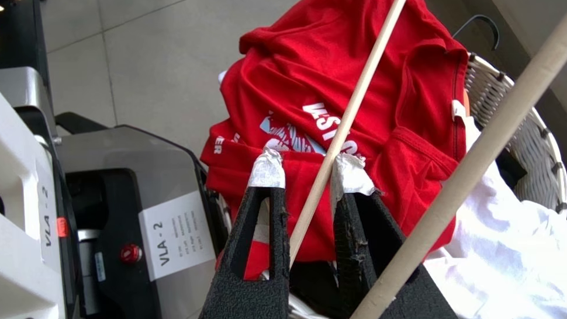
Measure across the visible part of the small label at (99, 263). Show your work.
Physical span ≈ 4.2 cm
Edges: (98, 252), (102, 281)
Apparent span = √((102 - 98)² + (281 - 252)²) = 29 px
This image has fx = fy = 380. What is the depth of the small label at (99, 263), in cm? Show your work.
Distance = focal length × physical span / apparent span = 380 × 4.2 / 29 = 55.0 cm
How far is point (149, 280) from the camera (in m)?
0.523
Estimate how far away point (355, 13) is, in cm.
43.9
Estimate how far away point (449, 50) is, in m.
0.418
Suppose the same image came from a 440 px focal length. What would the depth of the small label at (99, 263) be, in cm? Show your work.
Distance = focal length × physical span / apparent span = 440 × 4.2 / 29 = 63.7 cm
